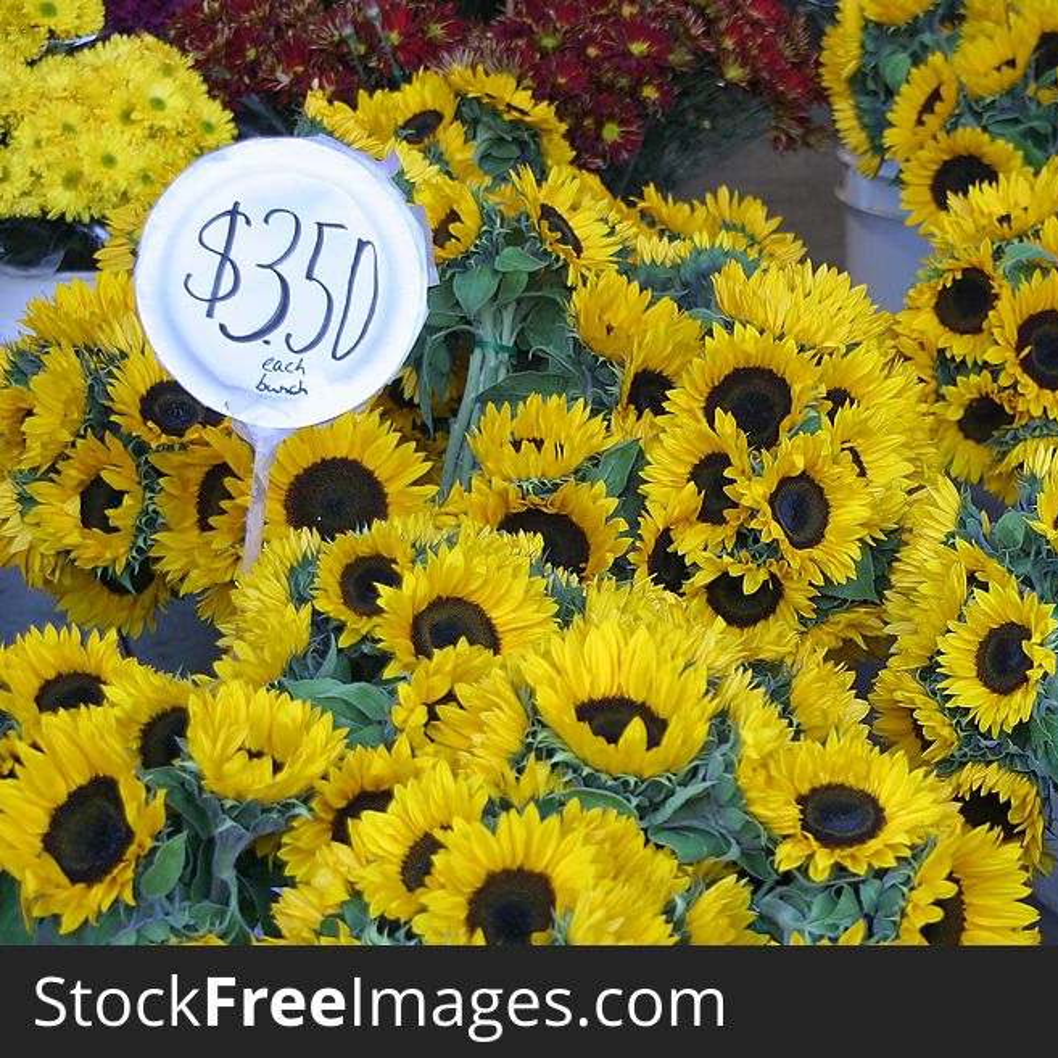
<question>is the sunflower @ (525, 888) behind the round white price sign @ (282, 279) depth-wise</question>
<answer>Nope</answer>
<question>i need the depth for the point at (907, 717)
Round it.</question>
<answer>Roughly 5 feet</answer>
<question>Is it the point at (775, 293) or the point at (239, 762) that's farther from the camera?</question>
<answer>The point at (775, 293)</answer>
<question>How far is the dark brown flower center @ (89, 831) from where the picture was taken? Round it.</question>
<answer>Roughly 4 feet</answer>
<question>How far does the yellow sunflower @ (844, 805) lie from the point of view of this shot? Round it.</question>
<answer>Roughly 4 feet</answer>
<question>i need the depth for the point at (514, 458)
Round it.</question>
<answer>Roughly 5 feet</answer>
